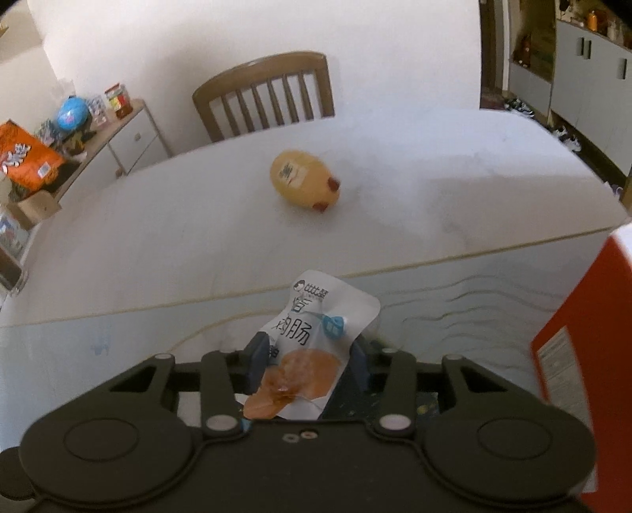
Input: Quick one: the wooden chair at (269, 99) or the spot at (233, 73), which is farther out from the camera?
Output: Of the spot at (233, 73) and the wooden chair at (269, 99), the one farther from the camera is the wooden chair at (269, 99).
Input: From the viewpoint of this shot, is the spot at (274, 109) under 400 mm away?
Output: Nope.
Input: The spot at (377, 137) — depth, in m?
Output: The spot at (377, 137) sits 0.336 m from the camera.
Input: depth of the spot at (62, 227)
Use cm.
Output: Looking through the camera, the spot at (62, 227) is about 40.8 cm away.
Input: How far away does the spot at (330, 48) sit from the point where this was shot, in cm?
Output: The spot at (330, 48) has a depth from the camera of 77.1 cm.
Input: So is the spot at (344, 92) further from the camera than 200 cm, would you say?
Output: Nope.
